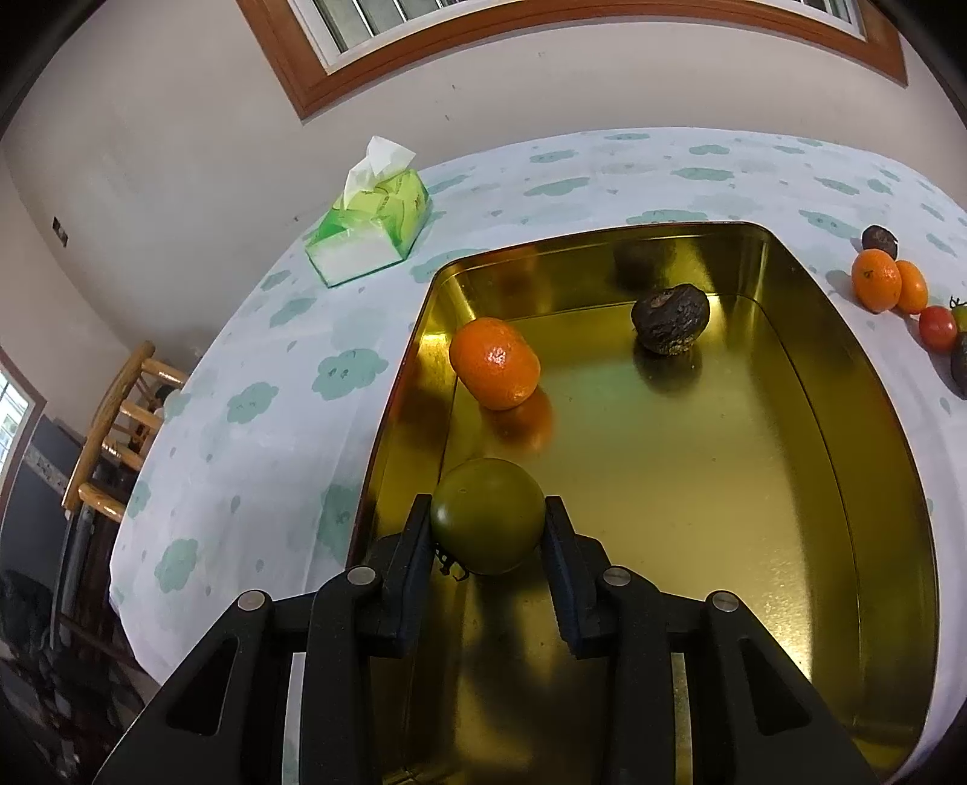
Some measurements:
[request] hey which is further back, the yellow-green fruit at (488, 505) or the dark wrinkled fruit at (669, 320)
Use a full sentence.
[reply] Of the yellow-green fruit at (488, 505) and the dark wrinkled fruit at (669, 320), the one sitting further away is the dark wrinkled fruit.
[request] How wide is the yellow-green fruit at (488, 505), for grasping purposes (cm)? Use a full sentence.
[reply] The estimated width of the yellow-green fruit at (488, 505) is 3.3 cm.
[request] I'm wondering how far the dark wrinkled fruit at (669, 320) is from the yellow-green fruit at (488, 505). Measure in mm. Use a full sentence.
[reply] The Euclidean distance from the yellow-green fruit at (488, 505) to the dark wrinkled fruit at (669, 320) measures 114 mm.
